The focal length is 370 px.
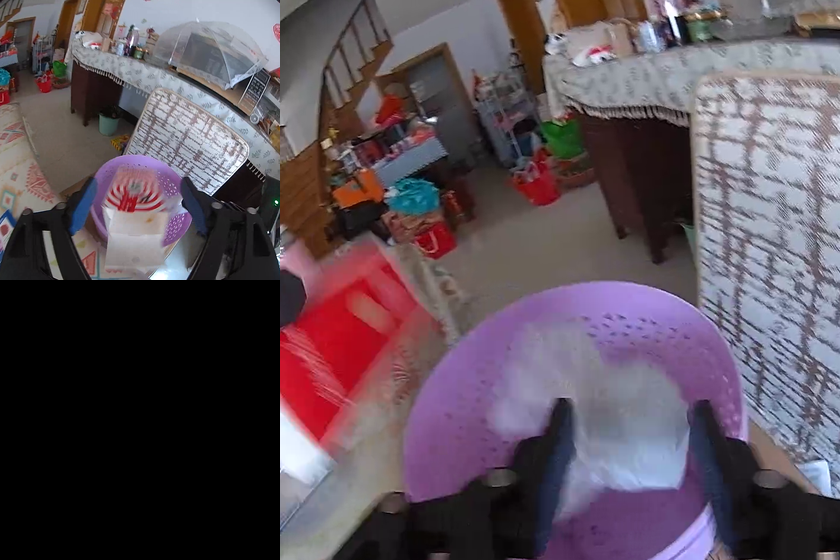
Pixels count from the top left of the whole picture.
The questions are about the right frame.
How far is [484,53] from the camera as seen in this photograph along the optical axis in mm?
4117

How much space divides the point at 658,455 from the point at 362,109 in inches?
197.85

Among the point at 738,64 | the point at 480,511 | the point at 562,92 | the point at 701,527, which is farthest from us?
the point at 562,92

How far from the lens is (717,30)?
63.9 centimetres

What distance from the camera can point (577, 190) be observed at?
8.800ft

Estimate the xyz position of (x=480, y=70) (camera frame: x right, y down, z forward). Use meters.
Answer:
(-1.181, -2.787, 4.239)

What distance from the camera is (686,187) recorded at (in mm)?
1427

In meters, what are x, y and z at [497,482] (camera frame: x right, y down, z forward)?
(-0.016, 0.045, 0.074)

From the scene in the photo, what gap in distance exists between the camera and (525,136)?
146.96 inches

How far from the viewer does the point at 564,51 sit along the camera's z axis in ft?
4.525

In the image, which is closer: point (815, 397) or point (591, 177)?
point (815, 397)

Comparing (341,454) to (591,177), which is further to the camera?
(591,177)

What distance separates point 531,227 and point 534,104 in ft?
6.460

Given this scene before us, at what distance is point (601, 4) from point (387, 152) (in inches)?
84.03

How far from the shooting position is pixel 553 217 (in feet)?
8.008

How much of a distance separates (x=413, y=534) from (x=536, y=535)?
29 mm

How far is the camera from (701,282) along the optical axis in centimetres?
47.4
